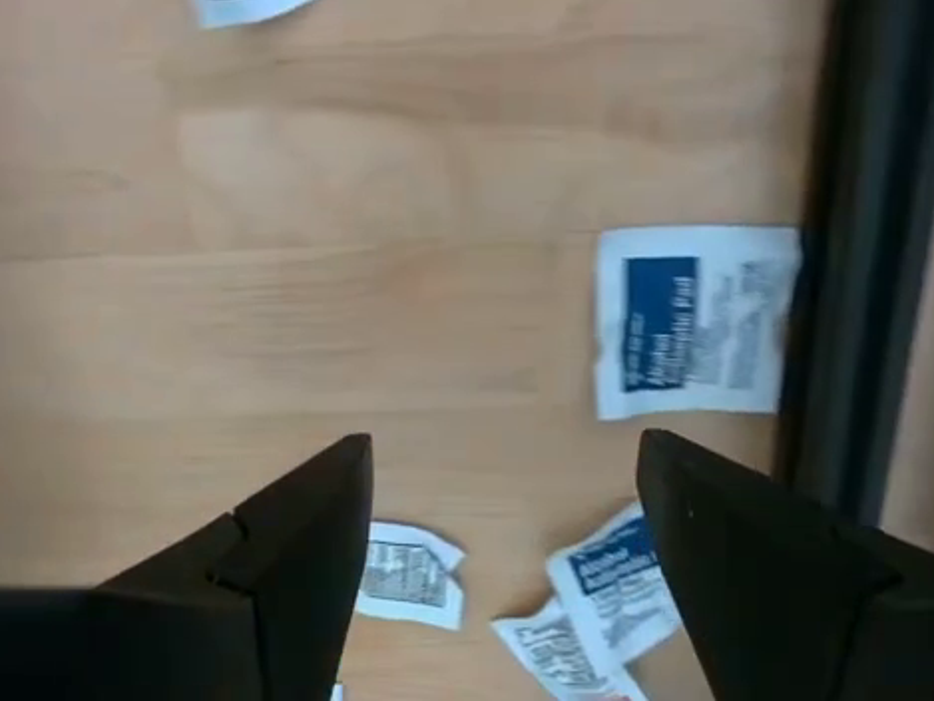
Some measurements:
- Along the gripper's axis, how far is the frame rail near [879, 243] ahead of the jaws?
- 5.1 centimetres
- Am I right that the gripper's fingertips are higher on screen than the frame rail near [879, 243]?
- no
